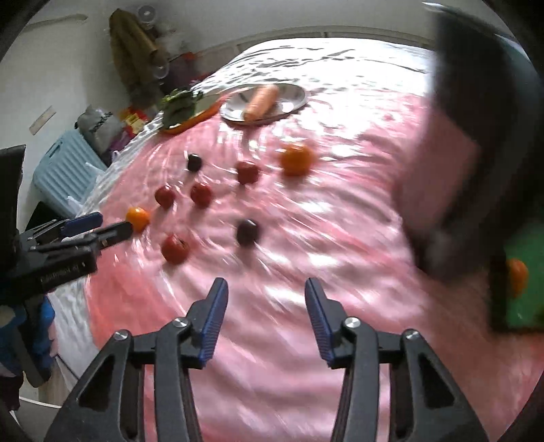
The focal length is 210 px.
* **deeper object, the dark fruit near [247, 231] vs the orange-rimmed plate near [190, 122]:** The orange-rimmed plate
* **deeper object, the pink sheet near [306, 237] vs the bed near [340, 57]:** The bed
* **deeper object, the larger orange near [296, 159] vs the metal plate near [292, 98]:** The metal plate
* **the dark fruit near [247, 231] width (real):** 2.5 cm
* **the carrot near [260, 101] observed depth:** 34.3 cm
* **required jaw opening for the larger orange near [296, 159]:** 4.4 cm
